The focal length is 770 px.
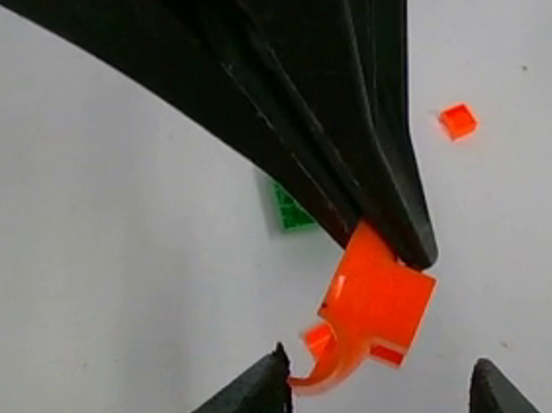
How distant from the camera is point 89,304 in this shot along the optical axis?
39.3cm

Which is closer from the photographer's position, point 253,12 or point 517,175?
point 253,12

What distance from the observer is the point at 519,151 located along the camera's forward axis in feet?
1.45

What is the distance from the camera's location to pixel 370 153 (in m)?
0.14

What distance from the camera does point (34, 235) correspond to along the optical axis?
40.9 centimetres

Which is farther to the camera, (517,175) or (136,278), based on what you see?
(517,175)

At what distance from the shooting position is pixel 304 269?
0.41 meters

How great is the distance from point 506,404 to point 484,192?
1.087 ft

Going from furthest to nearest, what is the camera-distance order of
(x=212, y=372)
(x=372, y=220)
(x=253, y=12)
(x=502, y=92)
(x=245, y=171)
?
1. (x=502, y=92)
2. (x=245, y=171)
3. (x=212, y=372)
4. (x=372, y=220)
5. (x=253, y=12)

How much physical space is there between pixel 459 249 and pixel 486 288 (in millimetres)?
27

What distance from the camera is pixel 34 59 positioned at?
0.46 metres

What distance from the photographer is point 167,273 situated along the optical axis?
40.2 cm

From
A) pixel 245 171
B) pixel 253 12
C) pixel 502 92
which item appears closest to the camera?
pixel 253 12

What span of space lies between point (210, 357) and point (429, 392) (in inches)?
4.36

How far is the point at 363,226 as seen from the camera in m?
0.15

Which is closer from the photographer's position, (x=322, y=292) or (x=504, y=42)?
(x=322, y=292)

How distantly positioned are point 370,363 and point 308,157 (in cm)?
26.2

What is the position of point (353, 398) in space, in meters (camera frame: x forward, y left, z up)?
(0.374, -0.038, -0.095)

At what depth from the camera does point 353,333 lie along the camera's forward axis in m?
0.15

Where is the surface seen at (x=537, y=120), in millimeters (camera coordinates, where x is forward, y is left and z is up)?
(452, -158, 53)

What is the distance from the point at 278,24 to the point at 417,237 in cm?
5.7

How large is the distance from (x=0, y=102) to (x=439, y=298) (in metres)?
0.26

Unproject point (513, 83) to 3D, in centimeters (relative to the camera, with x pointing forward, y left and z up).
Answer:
(46.4, -14.6, 7.6)
